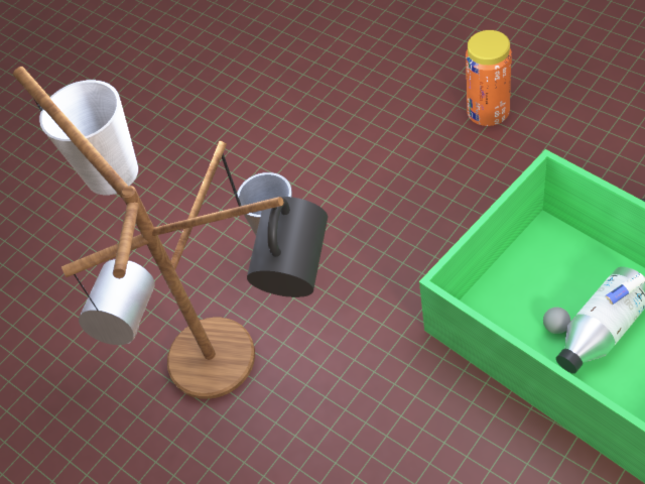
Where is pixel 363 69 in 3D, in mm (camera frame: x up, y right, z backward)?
(284, 67, -1532)

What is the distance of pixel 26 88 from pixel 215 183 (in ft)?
1.581

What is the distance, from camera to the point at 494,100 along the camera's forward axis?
137.2 cm

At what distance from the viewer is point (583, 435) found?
1.110 m

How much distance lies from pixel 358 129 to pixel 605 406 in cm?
61.8

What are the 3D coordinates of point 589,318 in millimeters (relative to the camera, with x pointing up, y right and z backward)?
(-93, 326, -1146)

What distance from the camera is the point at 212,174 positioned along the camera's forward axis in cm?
109.0

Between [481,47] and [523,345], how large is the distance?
46.5 cm

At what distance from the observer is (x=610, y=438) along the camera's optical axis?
3.488ft

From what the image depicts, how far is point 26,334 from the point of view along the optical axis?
1324 millimetres

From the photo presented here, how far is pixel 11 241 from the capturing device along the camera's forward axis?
142.7 cm

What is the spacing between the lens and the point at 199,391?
1216 millimetres

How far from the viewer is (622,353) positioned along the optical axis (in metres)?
1.175

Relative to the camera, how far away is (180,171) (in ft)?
4.788

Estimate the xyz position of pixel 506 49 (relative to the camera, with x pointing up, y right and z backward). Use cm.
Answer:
(26.9, 25.8, -131.2)

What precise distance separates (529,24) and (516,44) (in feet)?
0.167

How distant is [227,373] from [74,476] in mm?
232
